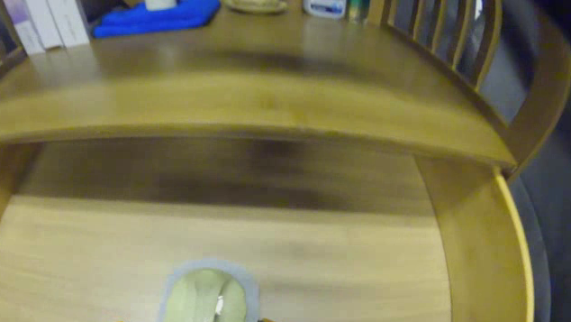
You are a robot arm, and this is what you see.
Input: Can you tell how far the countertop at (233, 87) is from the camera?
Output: 7.8 in
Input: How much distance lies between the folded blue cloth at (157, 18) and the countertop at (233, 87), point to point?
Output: 7.8 in
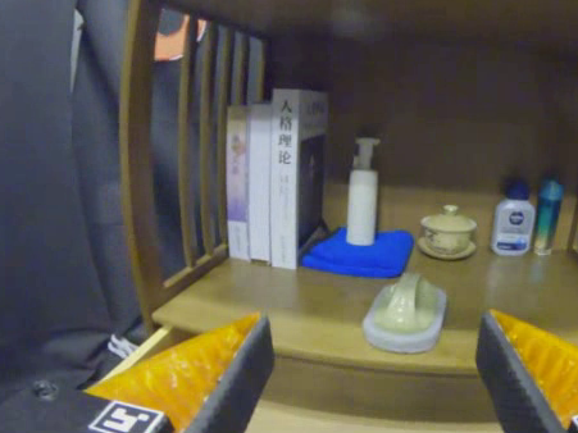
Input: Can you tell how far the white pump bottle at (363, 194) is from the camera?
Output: 24.2 in
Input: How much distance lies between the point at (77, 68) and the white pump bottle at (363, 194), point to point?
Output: 38.4 in
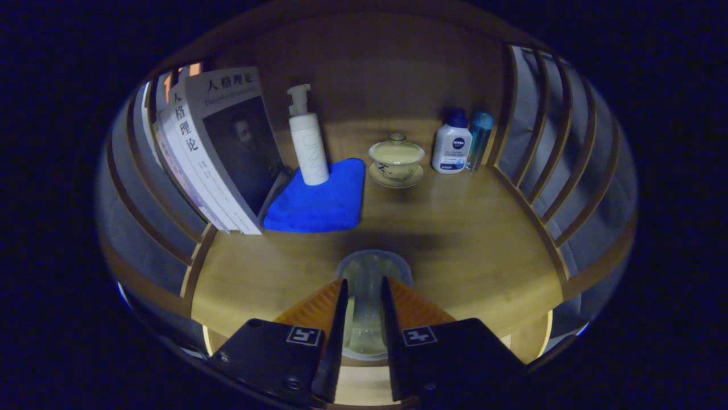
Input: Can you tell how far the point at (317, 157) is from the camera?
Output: 10.3 in
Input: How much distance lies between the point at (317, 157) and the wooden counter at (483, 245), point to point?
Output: 10.8 in
